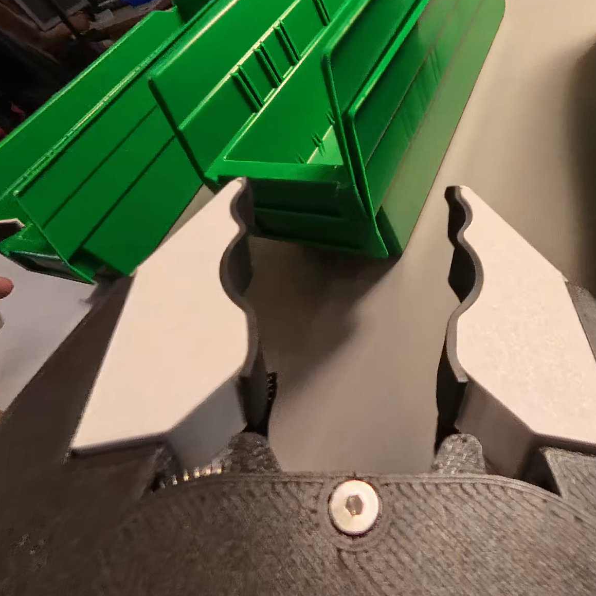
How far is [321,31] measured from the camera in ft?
0.84

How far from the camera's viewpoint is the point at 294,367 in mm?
229

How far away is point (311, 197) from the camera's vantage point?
190mm

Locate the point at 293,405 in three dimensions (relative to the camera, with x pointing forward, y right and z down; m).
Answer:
(0.219, 0.001, 0.049)

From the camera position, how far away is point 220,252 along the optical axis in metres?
0.10

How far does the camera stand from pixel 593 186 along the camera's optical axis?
19.1 centimetres

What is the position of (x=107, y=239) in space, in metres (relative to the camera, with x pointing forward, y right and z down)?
(0.310, -0.130, -0.046)

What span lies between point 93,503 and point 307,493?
28 millimetres

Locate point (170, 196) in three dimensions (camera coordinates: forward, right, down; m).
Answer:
(0.343, -0.100, -0.087)

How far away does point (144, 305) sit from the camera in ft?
0.29

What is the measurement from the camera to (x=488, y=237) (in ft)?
0.32

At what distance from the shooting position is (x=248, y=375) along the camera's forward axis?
0.249 feet

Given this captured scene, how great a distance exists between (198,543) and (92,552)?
0.45 inches

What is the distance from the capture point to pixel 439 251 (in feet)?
0.72
